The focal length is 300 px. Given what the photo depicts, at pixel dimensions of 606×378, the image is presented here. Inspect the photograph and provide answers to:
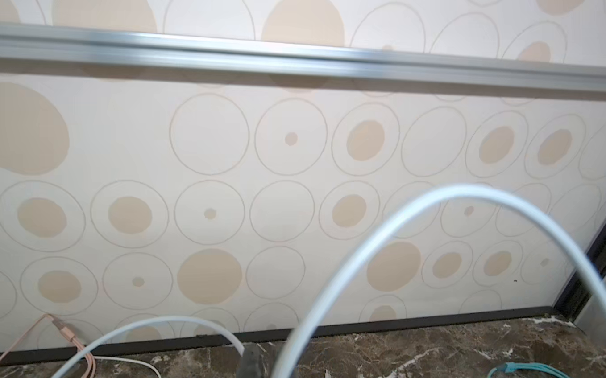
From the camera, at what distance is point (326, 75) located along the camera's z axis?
0.362m

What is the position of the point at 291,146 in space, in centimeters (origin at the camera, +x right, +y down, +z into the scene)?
(-2.0, -5.6, 42.6)

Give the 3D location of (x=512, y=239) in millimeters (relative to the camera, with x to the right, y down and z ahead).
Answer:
(390, 91, 626)

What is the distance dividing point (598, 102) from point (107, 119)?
723mm

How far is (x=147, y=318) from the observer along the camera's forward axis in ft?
1.546

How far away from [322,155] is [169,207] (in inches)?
9.18

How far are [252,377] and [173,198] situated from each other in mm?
374

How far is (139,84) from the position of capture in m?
0.335

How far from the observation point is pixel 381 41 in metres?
0.397

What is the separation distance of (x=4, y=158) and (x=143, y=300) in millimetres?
267

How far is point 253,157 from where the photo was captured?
1.368 feet

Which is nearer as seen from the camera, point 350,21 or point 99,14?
point 99,14

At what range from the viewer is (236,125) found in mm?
391

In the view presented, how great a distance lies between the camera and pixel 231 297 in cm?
50.6

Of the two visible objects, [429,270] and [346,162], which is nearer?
[346,162]

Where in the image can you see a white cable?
(442, 194)

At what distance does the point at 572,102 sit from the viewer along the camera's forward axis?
52.2 centimetres
